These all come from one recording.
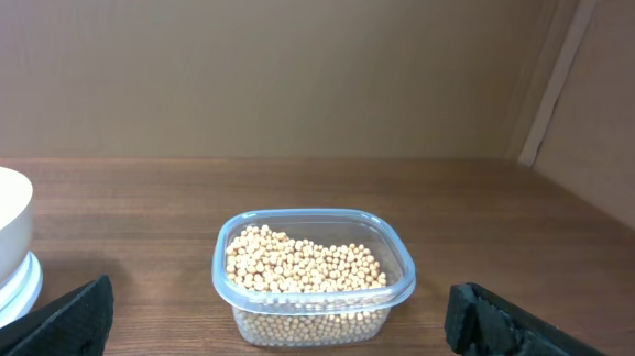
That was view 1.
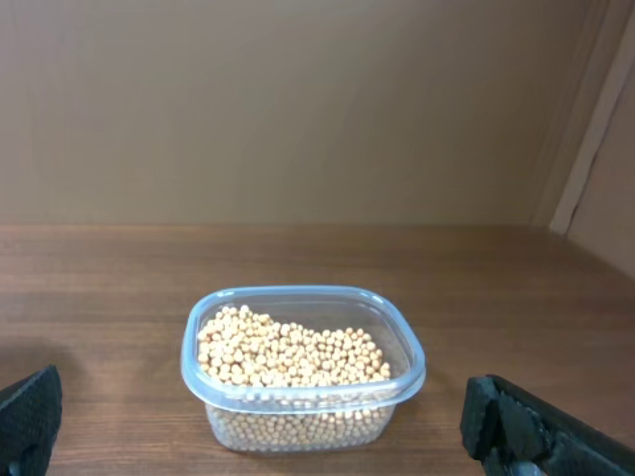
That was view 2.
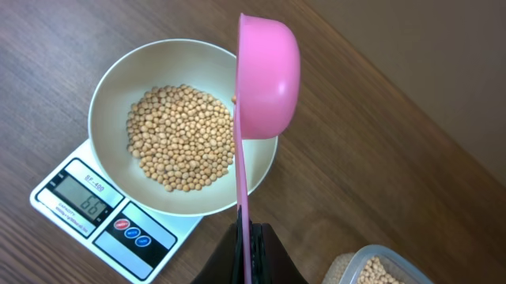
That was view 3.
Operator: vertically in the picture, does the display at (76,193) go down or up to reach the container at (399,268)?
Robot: down
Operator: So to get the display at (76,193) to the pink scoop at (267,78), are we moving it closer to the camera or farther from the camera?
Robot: closer
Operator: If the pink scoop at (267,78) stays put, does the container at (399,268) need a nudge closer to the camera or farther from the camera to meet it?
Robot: closer
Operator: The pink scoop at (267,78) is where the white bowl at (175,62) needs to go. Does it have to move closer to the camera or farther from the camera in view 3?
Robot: closer
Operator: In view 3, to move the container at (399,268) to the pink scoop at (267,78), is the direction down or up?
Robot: up
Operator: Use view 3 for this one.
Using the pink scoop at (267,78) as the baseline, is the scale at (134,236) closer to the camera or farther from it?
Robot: farther
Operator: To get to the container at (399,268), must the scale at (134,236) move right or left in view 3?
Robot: right
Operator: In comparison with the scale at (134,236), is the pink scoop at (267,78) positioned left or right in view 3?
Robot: right
